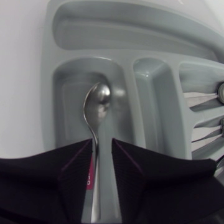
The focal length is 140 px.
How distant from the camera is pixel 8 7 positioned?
0.392ft

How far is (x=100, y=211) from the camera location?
0.121m

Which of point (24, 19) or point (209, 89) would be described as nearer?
point (24, 19)

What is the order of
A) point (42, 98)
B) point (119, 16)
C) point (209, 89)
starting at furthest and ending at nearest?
point (209, 89)
point (119, 16)
point (42, 98)

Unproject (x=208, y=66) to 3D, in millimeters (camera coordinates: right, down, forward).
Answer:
(125, -56, 144)

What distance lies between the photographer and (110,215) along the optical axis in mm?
123

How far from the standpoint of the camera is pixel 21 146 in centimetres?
11.0

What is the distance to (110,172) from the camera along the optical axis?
129mm

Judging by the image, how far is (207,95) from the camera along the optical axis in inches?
7.71

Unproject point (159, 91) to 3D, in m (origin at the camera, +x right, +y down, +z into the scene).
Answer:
(0.049, -0.020, 0.139)

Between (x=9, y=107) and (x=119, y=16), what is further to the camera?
(x=119, y=16)

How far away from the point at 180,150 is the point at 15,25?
234 mm

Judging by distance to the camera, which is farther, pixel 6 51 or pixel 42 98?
pixel 6 51

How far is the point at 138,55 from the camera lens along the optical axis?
11.6 cm

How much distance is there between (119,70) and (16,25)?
5.73 inches

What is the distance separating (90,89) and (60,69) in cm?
3.3

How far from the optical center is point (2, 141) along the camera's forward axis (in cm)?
10.4

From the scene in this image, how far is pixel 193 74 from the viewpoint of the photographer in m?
0.159

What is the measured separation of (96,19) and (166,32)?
11.5cm

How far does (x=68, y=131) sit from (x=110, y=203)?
0.285ft

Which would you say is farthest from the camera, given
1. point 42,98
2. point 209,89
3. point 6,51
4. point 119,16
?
point 209,89

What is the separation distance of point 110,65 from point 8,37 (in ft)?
0.435

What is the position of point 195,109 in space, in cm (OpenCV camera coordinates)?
(12.1, -0.3, 18.0)
